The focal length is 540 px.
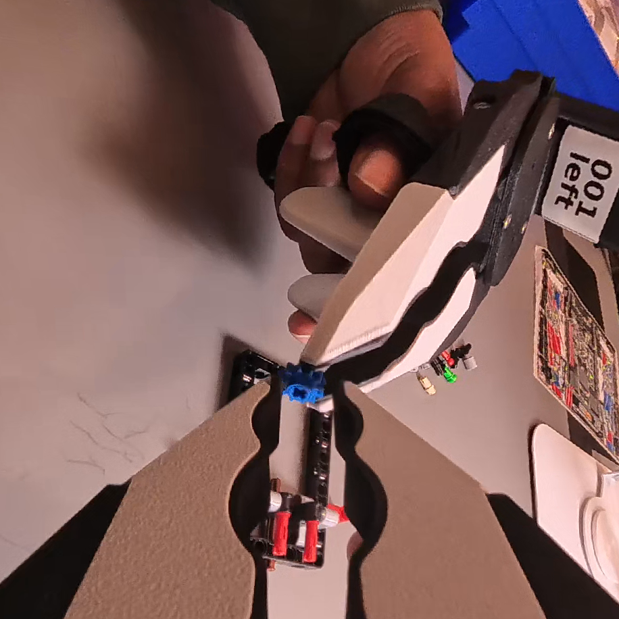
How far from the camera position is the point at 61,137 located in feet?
0.77

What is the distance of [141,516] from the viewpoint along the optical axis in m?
0.08

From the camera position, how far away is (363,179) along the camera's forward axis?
186 mm

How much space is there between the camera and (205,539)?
7.8 centimetres

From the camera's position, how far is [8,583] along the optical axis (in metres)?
0.07

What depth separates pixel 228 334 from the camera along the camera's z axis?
25.0 centimetres

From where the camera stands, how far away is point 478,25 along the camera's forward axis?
0.55m

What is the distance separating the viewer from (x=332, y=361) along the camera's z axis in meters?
0.15

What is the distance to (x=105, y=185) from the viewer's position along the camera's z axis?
238 mm
